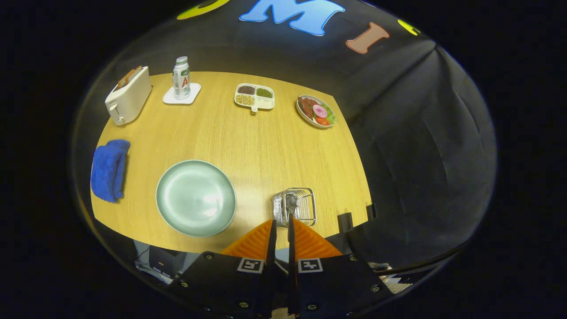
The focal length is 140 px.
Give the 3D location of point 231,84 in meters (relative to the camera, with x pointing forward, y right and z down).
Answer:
(0.502, -0.248, -0.386)

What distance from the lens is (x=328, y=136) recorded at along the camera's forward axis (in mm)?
608

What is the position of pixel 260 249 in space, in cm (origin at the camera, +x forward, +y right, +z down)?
(8.2, -1.9, 7.2)

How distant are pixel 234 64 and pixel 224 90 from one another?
194 mm

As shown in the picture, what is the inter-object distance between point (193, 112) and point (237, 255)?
0.494m

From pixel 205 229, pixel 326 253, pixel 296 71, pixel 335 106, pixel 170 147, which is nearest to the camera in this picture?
pixel 326 253

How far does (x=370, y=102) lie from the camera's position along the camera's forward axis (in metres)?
0.656

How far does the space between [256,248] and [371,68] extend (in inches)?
36.84

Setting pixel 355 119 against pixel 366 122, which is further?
pixel 355 119

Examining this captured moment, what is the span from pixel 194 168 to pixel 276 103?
444mm

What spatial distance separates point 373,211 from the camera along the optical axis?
1.662 ft

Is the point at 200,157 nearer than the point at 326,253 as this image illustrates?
No

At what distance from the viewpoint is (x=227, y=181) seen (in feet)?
1.043

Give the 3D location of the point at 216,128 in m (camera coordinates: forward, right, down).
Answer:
(0.395, -0.222, -0.118)

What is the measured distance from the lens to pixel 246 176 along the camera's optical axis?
0.375m

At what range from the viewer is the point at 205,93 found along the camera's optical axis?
1.404 feet

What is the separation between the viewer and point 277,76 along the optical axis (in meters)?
0.627

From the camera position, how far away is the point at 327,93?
2.627ft

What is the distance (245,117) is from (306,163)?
0.282 meters

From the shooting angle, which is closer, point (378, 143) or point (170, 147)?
point (170, 147)

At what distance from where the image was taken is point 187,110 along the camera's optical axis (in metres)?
0.366

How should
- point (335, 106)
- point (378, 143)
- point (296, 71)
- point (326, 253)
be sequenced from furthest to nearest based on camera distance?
point (335, 106)
point (378, 143)
point (296, 71)
point (326, 253)

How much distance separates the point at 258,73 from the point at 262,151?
20.08 inches
